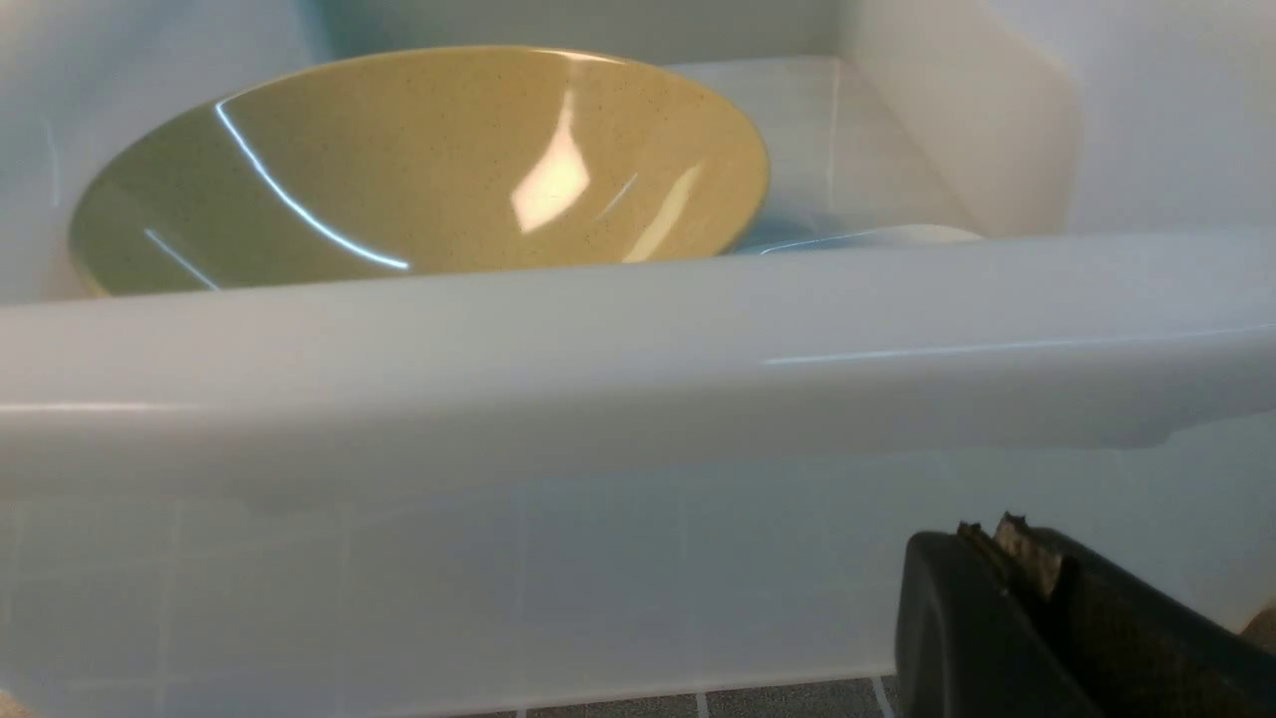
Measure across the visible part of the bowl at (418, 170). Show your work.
True size ≈ 22.1 cm
Edge pixels: (89, 184), (762, 140)
Size in pixels = sqrt((762 - 89)^2 + (184 - 140)^2) = 674 px
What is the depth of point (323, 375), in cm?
12.7
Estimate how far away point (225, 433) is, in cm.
12.6
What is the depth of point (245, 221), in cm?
33.4
